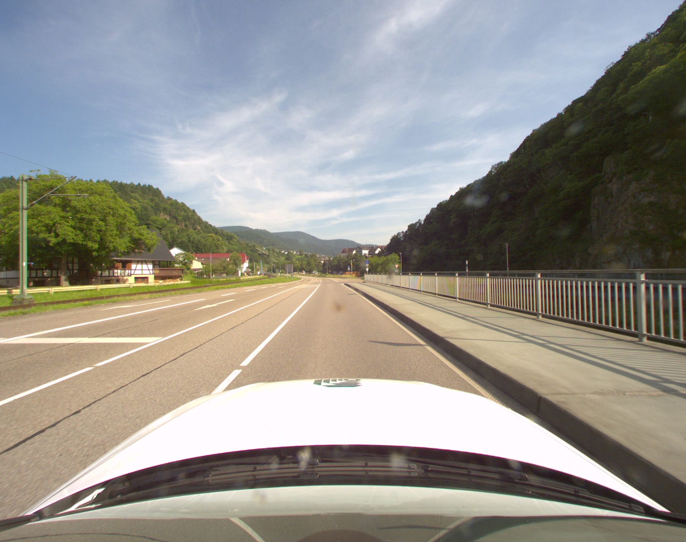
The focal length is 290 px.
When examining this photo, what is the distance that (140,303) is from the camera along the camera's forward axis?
1471 centimetres

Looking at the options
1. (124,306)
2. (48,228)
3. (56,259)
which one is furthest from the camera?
(56,259)

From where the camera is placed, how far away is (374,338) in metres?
6.60

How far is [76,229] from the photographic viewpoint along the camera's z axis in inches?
1157

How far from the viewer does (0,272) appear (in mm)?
28609

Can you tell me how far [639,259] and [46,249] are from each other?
85252mm

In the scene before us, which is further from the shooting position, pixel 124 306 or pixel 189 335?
pixel 124 306

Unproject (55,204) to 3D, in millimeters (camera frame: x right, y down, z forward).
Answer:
(-27801, -6299, 26876)

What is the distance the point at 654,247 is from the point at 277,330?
224 ft

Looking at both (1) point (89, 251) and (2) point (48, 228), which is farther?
(1) point (89, 251)

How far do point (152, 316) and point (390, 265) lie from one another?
6609cm

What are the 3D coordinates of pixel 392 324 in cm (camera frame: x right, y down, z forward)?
(141, 150, 824)

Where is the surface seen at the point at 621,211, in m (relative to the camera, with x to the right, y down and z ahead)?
(57.14, -12.17, 61.17)

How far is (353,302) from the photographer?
14.7 meters

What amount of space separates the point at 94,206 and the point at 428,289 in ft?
107

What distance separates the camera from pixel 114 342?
20.7 ft

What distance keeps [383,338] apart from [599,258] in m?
70.3

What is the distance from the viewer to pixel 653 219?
51134 millimetres

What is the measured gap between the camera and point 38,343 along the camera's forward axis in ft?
20.1

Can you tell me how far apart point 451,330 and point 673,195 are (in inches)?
2863

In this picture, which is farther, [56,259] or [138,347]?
[56,259]

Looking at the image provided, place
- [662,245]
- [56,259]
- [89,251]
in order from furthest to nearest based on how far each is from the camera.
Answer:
[662,245], [56,259], [89,251]

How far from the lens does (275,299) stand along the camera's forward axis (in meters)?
16.5
